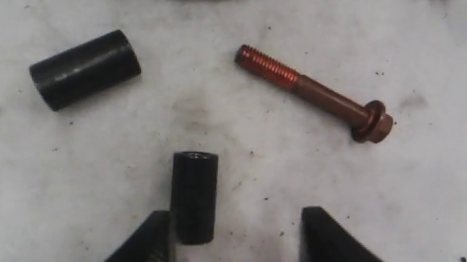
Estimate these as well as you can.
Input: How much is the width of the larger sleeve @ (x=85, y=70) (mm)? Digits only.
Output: 16
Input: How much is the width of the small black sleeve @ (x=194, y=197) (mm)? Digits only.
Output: 17
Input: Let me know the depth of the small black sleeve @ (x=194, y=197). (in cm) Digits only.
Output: 14.6
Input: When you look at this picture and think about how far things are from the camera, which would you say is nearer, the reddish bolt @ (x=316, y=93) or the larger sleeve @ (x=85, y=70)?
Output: larger sleeve
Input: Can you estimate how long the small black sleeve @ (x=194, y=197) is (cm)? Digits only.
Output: 3.5
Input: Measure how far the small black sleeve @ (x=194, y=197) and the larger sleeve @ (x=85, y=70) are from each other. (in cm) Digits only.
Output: 5.8
